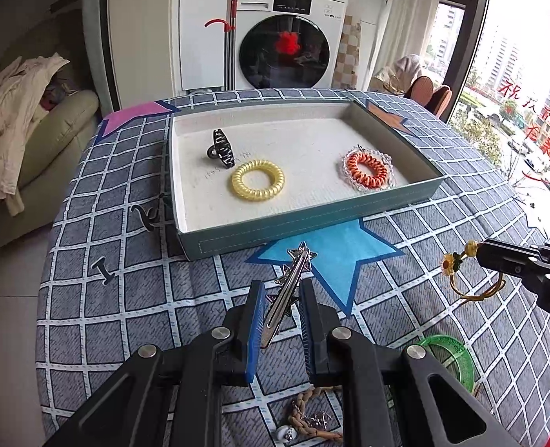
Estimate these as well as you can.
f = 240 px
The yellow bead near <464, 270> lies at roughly 0.191m from the camera.
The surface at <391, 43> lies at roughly 0.926m from the camera.
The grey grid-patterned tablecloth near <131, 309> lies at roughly 0.151m from the camera.
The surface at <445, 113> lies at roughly 0.951m from the camera.
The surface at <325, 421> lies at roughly 0.111m from the camera.
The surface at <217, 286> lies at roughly 0.171m from the camera.
